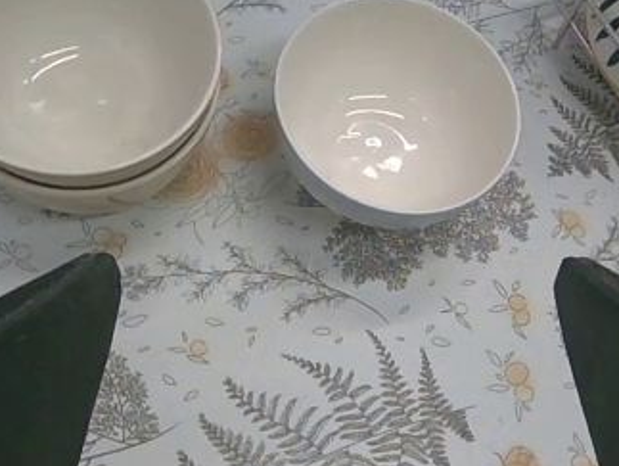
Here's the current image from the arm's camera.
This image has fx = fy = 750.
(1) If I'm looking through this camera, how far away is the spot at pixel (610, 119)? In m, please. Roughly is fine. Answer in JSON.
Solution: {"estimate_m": 0.44}
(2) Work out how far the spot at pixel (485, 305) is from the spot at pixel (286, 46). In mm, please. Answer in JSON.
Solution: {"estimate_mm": 164}
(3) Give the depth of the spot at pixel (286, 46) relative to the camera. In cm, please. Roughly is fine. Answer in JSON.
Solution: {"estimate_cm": 34}
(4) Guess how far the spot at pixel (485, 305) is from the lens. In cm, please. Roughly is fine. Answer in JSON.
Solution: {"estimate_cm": 38}
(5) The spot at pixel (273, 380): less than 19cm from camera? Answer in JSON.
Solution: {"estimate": false}
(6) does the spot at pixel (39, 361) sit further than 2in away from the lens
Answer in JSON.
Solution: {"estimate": true}
